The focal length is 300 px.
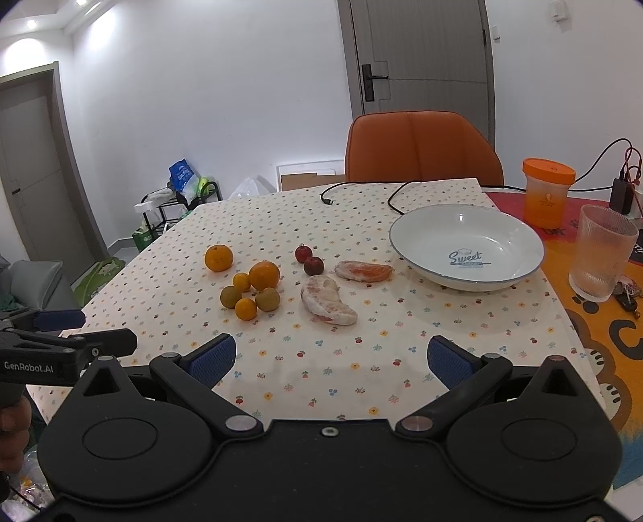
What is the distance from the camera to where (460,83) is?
1430mm

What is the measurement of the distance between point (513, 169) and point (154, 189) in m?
2.54

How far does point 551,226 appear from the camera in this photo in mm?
420

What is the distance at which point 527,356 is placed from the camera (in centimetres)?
22.8

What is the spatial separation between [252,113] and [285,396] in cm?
190.2

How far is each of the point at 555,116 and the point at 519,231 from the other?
978 millimetres

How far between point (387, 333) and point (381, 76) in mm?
1705

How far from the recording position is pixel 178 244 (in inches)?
21.43

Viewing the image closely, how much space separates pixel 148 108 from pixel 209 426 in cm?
245.6

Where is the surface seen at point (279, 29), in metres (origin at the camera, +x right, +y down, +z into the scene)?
(-0.307, -1.440, 1.399)

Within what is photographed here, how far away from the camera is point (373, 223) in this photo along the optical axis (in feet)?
1.65

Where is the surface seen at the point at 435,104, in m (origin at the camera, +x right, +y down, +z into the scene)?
(0.632, -0.962, 1.533)

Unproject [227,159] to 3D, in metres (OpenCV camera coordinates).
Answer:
(-0.710, -0.733, 1.909)

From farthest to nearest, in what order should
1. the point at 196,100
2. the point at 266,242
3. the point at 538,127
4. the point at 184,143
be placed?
the point at 184,143
the point at 196,100
the point at 538,127
the point at 266,242

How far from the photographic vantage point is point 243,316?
1.055 ft

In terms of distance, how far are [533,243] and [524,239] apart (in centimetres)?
2.0

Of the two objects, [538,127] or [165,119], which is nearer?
[538,127]

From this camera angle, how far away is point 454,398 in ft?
0.21

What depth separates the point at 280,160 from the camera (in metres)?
1.88

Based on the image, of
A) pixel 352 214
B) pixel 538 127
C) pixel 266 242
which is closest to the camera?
pixel 266 242

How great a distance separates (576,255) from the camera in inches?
11.04

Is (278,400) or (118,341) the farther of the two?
(278,400)

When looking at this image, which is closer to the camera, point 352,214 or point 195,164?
point 352,214
